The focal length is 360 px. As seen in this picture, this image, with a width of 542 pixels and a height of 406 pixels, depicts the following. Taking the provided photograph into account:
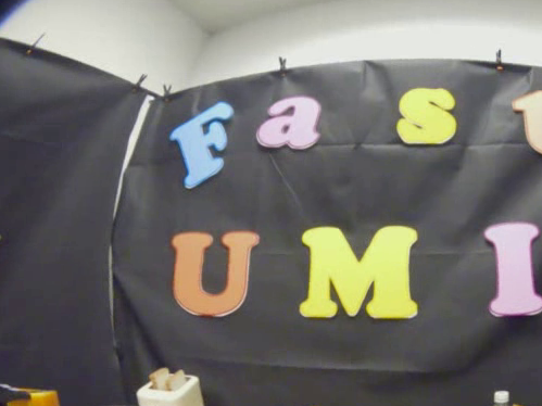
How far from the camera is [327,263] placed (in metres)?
1.011

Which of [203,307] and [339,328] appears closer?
[339,328]

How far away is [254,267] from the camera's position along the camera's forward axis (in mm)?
1077

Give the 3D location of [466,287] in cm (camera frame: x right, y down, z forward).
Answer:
(53.2, 25.5, 81.5)

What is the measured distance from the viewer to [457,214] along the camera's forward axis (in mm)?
898

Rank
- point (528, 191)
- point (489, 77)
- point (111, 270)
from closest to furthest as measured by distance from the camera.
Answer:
1. point (528, 191)
2. point (489, 77)
3. point (111, 270)

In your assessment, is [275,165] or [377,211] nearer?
[377,211]

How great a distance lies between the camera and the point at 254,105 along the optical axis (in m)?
1.271

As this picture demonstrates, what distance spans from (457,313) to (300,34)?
1.852m

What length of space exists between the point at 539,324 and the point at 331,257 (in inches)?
25.70

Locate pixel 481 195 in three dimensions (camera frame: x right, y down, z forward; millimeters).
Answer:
(597, -45, 876)

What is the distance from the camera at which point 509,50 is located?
1.075 meters

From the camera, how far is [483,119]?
965 mm

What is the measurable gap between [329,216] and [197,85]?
0.943 m

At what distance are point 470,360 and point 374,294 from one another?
0.356 meters

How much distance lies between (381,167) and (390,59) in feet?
1.803

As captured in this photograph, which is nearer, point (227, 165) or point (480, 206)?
point (480, 206)

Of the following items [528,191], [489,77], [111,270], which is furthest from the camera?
[111,270]

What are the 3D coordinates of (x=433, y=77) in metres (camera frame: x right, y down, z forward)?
(0.512, -0.536, 1.075)

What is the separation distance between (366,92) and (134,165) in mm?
917

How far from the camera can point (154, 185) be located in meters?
1.287

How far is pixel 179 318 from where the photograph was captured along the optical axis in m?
1.089

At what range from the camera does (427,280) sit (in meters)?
0.878
